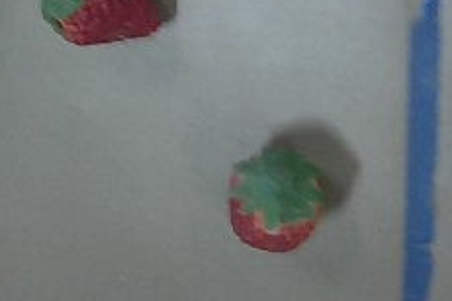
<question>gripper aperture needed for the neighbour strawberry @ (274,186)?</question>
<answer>3cm</answer>
